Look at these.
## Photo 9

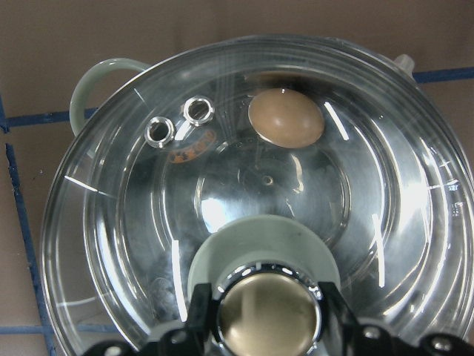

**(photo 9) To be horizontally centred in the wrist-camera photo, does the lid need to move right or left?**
right

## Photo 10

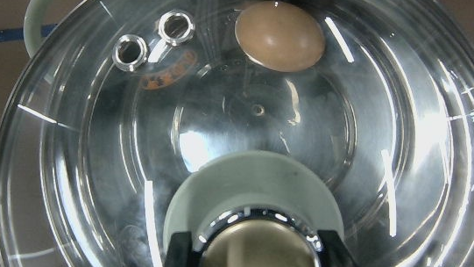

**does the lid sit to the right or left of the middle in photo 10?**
left

